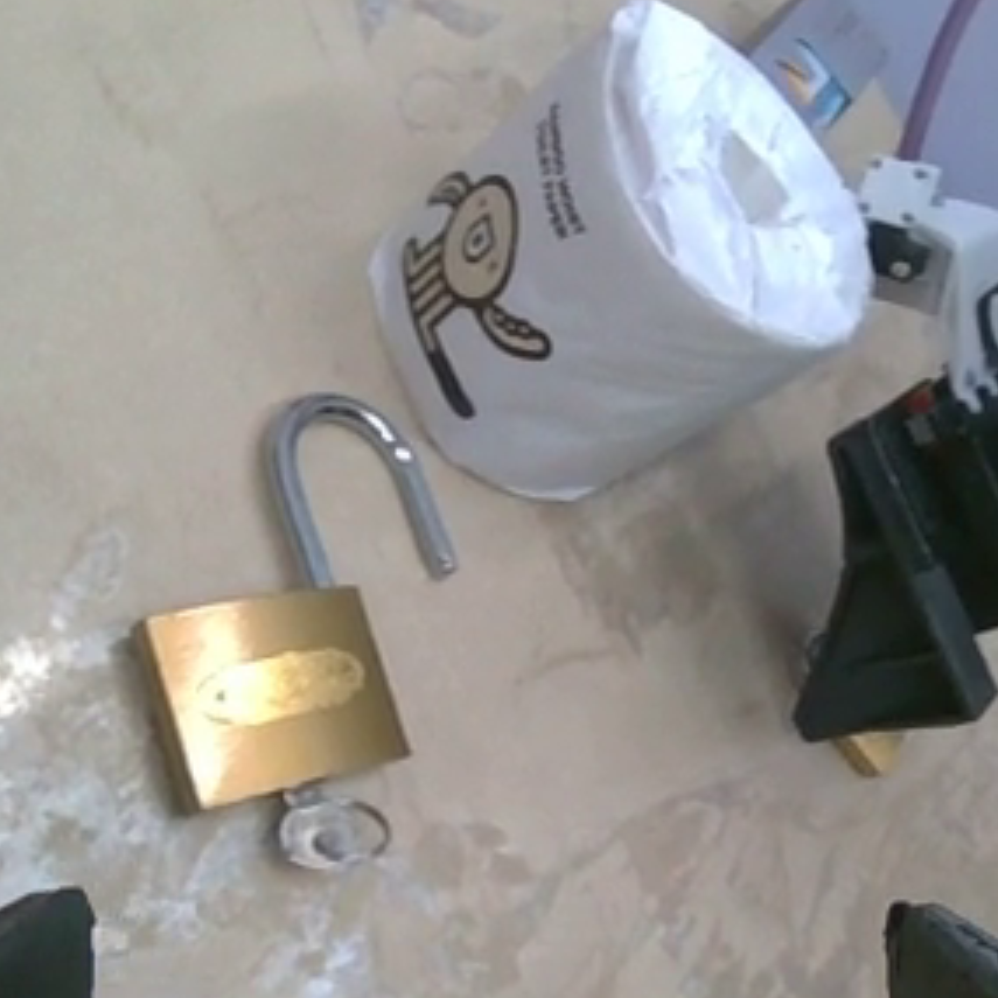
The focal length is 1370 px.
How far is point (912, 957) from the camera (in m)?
0.14
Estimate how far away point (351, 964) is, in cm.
36.0
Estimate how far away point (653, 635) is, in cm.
47.1
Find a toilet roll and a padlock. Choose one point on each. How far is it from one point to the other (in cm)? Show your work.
Toilet roll: pixel (642, 257), depth: about 35.6 cm
Padlock: pixel (274, 702), depth: about 34.8 cm
Offset in the image plane: about 15.0 cm
Depth offset = 35.6 - 34.8 = 0.8 cm
Straight-line distance = sqrt(offset in the image plane^2 + depth offset^2) = sqrt(15.0^2 + 0.8^2) = 15.0 cm
